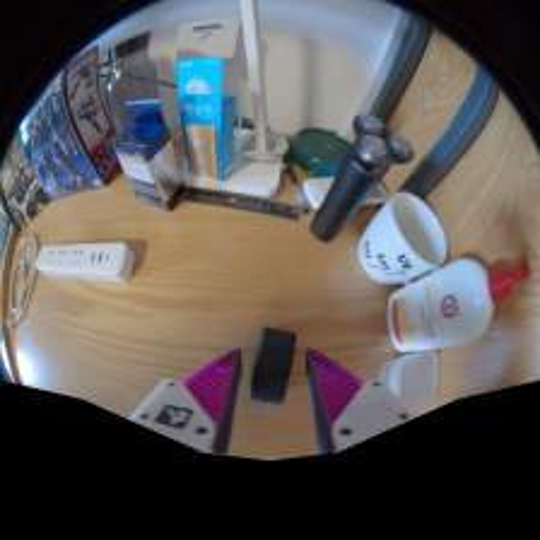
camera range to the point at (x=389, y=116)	26 centimeters.
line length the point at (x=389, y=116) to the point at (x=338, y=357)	40 centimeters.
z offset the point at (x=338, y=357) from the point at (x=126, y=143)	7 centimeters.
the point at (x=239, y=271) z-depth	23 centimeters.
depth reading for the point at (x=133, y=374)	17 centimeters.
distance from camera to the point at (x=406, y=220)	21 centimeters.
